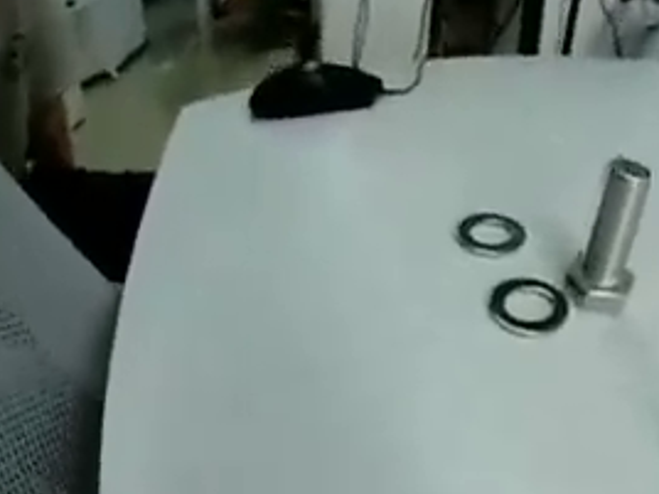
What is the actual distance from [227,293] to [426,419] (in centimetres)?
12.2

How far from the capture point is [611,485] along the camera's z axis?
14.0 cm

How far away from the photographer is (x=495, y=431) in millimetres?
167

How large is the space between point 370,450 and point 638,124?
0.36m

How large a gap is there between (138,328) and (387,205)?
0.488 feet

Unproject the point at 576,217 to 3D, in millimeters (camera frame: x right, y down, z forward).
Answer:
(133, -20, 266)

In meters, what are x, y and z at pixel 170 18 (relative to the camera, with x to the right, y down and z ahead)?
(-1.778, -2.355, 4.833)

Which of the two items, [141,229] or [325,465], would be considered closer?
[325,465]

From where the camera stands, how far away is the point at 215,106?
0.49m

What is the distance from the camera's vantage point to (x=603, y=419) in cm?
16.2

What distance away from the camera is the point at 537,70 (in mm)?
486

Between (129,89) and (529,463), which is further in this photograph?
(129,89)

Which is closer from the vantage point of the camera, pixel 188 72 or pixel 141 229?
pixel 141 229

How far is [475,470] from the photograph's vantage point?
0.513ft

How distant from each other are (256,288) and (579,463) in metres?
0.17

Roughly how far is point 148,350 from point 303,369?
81mm

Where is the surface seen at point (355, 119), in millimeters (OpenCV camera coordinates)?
(15, -101, 407)

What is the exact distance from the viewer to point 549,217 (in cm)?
26.8

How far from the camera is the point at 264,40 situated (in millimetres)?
3812

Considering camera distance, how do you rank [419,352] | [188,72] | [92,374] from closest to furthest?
1. [419,352]
2. [92,374]
3. [188,72]

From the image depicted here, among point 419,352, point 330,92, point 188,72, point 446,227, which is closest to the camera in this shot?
point 419,352

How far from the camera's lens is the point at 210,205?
33.0 cm

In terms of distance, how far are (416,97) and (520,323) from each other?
0.928 feet
